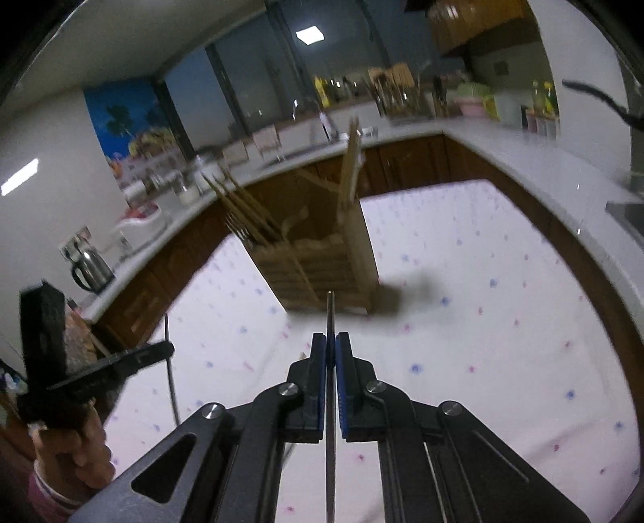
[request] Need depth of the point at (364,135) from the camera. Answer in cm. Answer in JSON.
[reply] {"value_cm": 131}
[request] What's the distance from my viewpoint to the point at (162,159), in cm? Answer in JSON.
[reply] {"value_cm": 170}
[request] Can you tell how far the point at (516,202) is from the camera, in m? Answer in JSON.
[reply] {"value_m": 0.46}
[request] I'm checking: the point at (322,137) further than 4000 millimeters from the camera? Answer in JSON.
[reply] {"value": false}
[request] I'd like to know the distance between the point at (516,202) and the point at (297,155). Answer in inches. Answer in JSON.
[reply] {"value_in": 53}
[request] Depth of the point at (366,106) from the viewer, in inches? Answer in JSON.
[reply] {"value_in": 56}
